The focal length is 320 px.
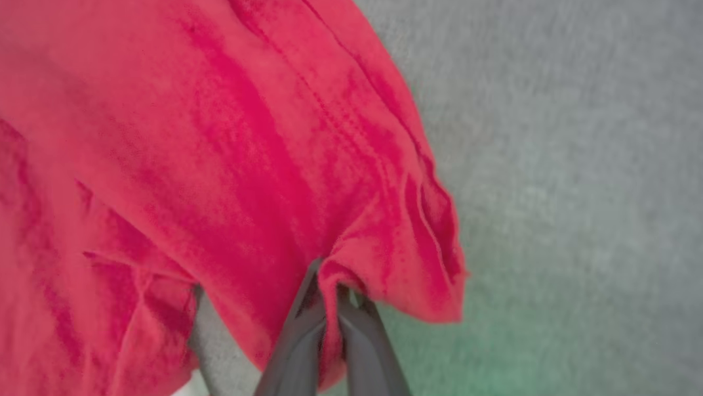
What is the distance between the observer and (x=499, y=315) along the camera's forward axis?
0.109 meters

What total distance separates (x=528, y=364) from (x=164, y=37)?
0.165 meters

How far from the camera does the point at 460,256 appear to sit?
107mm

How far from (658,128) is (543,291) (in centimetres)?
6.6

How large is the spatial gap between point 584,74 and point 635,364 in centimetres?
9.6

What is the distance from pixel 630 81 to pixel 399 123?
8.3cm

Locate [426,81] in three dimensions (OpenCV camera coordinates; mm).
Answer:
(27, -42, 121)

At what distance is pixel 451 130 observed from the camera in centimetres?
11.8

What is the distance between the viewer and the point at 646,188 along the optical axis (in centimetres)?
11.1

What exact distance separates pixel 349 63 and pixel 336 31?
0.014 m

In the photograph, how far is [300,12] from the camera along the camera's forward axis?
0.111m

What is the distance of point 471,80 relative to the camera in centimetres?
12.0

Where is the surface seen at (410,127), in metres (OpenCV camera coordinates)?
(0.018, -0.022, 0.106)

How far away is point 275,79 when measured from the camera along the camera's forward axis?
0.108 metres

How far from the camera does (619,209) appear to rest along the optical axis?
0.110m

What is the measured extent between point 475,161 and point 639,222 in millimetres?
55

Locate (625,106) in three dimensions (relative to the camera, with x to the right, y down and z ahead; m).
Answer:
(0.092, -0.031, 0.115)

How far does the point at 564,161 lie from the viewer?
4.47 inches
